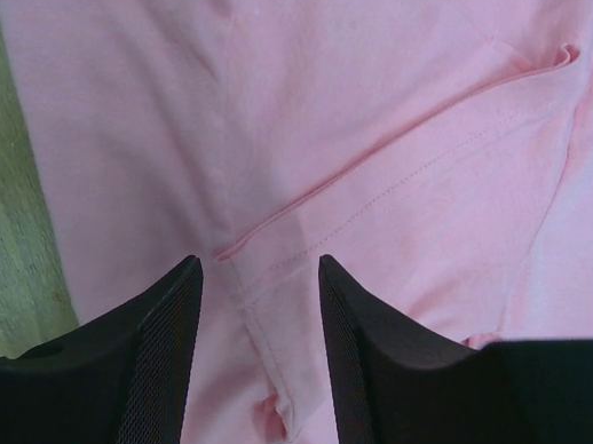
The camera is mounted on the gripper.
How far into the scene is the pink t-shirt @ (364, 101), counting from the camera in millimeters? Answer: 168
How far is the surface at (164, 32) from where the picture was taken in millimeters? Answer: 139
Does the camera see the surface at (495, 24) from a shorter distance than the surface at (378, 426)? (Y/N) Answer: N
